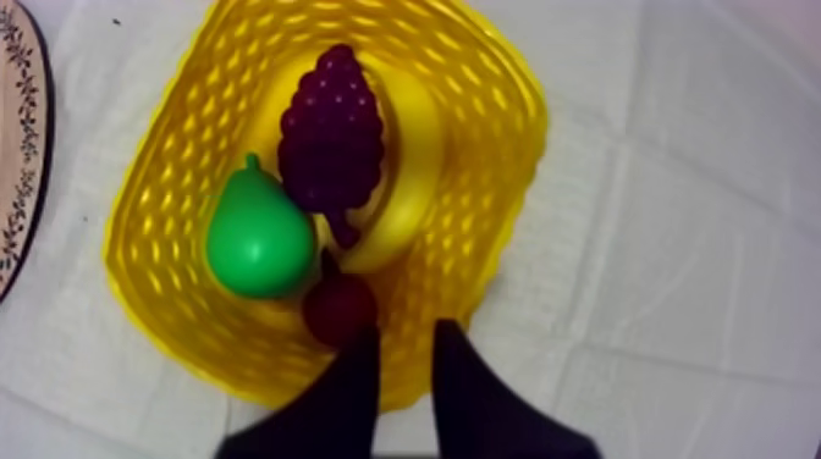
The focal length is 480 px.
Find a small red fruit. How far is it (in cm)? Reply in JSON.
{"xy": [340, 308], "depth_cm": 26.6}
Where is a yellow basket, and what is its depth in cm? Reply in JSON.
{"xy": [501, 133], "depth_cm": 25.3}
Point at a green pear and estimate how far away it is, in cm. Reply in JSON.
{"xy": [257, 238], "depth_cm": 23.9}
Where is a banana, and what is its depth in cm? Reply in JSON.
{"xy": [409, 183], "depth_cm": 28.7}
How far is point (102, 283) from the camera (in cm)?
27.0
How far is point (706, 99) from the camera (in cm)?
36.7
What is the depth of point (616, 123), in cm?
34.7
